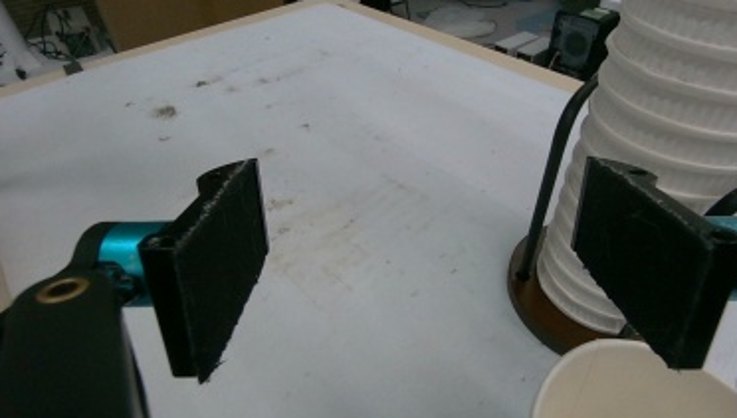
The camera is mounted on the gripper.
Query: Camera distance of pixel (670,321) (inches)?
Result: Approximately 2.9 inches.
Query: Let me know the depth of pixel (702,234). (in inches)
Result: Approximately 2.6 inches.
Query: distance from camera to pixel (357,298) (inches)?
Result: Approximately 10.8 inches.
Query: Estimate the camera's range to pixel (690,401). (in inches)
Result: Approximately 5.6 inches.
Query: Depth reading at pixel (569,90) (inches)?
Result: Approximately 18.3 inches.
Query: camera to pixel (510,131) distance pls
(in inches)
Result: Approximately 16.1 inches.
Query: Can you tell how far pixel (468,266) is from the camera (inches)?
Result: Approximately 11.4 inches.
